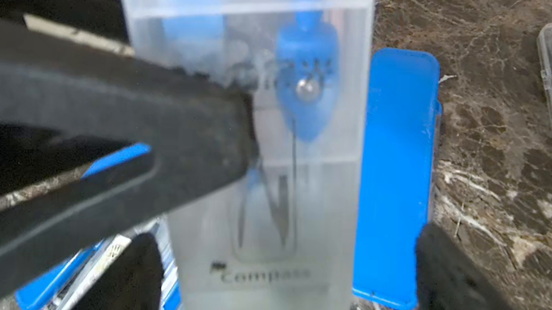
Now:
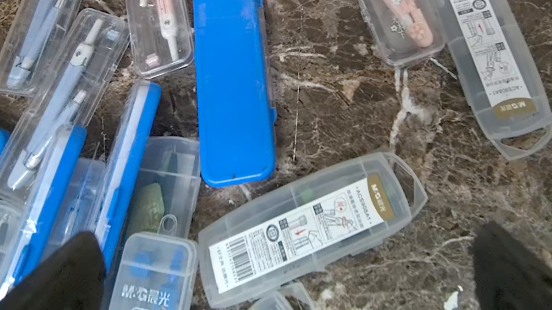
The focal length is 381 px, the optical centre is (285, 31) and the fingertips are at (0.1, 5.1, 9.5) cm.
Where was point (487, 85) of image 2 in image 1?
out of view
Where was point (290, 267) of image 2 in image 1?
out of view
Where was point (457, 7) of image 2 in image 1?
out of view
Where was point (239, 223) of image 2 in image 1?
out of view
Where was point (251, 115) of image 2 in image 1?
[406, 236]
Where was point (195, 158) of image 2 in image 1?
[347, 260]
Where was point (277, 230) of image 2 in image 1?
out of view
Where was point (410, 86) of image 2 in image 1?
out of view
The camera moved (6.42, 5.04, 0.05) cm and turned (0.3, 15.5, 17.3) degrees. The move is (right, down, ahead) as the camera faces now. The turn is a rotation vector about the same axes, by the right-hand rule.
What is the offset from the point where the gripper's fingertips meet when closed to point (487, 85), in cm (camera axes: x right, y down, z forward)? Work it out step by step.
Same point in image 1: out of view, so can't triangulate
Estimated depth ≈ 23.8 cm
Right of the camera ≈ 12.7 cm
Down from the camera ≈ 3.1 cm
Offset = (right, down, depth) − fingertips = (12.7, 3.1, 23.8) − (0.1, 5.1, 9.5) = (12.6, -2.0, 14.3) cm
Is that point where the fingertips would close? no
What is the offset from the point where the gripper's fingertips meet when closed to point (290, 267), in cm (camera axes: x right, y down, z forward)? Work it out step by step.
Same point in image 1: out of view, so can't triangulate
Estimated depth ≈ 21.8 cm
Right of the camera ≈ 0.3 cm
Down from the camera ≈ 12.6 cm
Offset = (right, down, depth) − fingertips = (0.3, 12.6, 21.8) − (0.1, 5.1, 9.5) = (0.2, 7.5, 12.3) cm
Is that point where the fingertips would close? no
